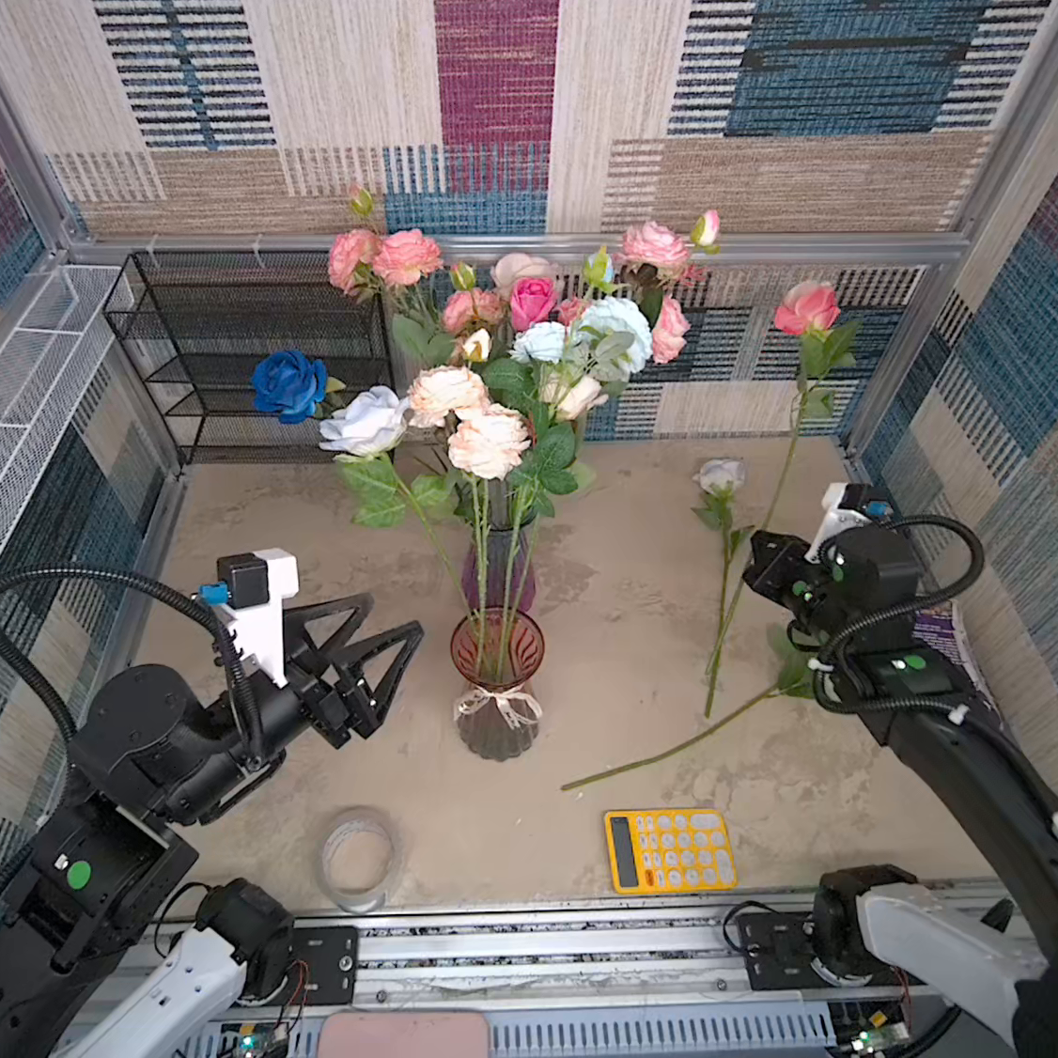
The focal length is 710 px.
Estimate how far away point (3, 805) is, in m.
0.802
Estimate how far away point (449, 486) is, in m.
0.716
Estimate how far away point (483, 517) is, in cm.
71.1
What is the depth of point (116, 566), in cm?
108.7
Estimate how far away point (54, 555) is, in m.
0.928
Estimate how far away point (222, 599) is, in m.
0.475
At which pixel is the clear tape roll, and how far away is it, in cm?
(350, 819), 80.1 cm
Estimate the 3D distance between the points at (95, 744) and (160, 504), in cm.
90.4
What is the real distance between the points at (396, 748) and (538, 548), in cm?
37.0
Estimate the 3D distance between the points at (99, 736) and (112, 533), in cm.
76.0
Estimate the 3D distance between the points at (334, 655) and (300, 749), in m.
0.466
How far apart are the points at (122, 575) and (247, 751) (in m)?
0.148
